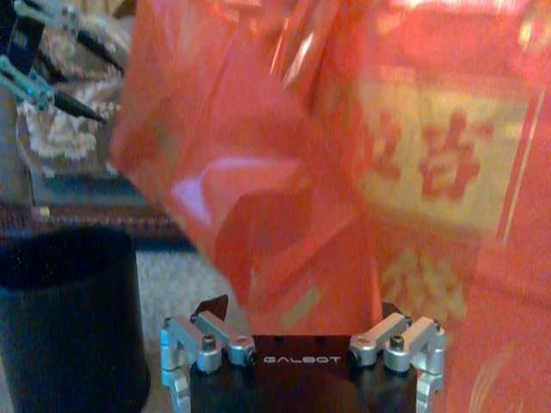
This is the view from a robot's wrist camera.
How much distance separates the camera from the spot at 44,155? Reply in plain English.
Roughly 0.832 m from the viewpoint.
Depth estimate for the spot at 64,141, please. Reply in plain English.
I'd say 0.834 m.
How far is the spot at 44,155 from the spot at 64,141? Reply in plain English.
Approximately 0.066 m.
